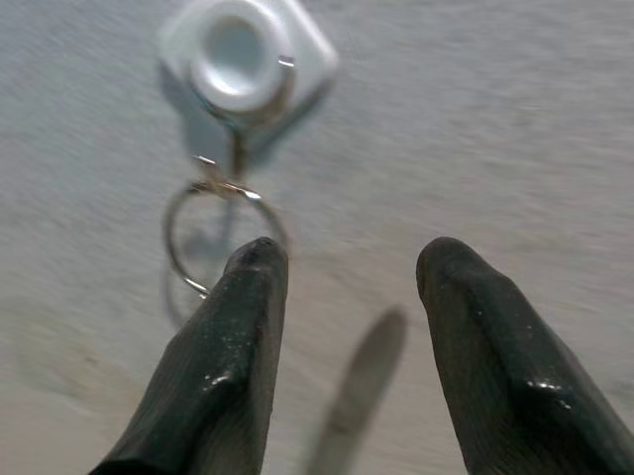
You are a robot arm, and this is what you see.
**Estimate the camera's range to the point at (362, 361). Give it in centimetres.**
~13.9cm.

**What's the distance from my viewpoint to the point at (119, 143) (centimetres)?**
~13.5cm.

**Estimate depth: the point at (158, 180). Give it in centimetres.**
~13.5cm.

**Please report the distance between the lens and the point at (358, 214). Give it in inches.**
~4.8in.

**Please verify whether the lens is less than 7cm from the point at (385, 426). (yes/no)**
No.

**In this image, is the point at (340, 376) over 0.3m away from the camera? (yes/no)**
No.

